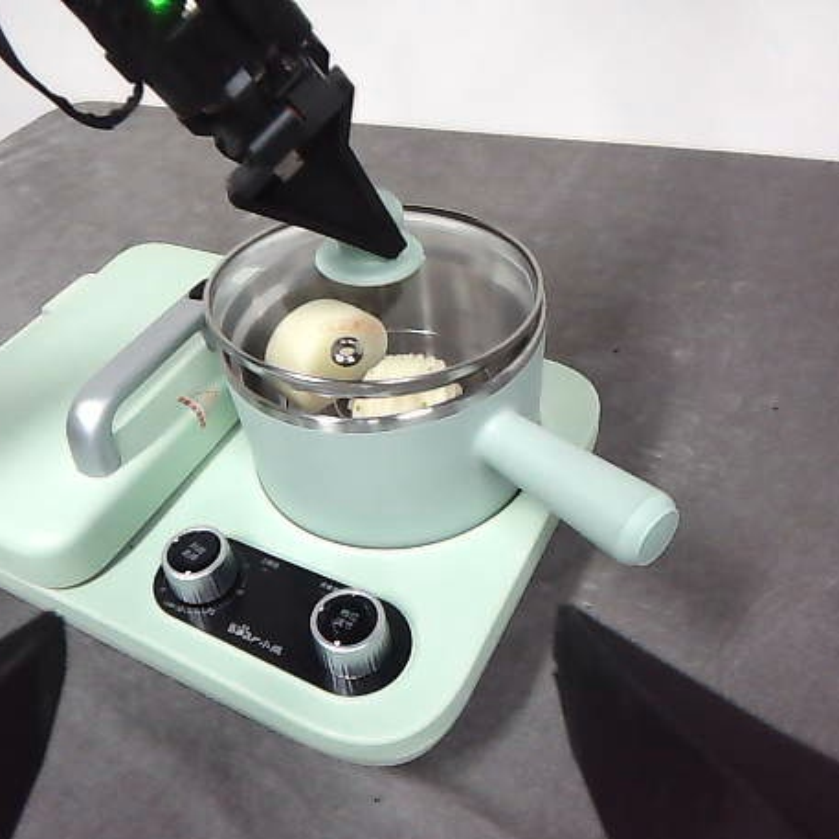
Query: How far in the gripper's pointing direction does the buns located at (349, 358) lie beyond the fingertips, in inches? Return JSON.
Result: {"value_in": 11.5}
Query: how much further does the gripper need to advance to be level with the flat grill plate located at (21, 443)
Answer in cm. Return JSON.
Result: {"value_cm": 31.6}
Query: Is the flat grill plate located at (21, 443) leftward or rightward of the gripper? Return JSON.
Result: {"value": "left"}
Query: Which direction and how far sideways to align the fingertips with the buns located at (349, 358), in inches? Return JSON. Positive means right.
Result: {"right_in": 0.8}
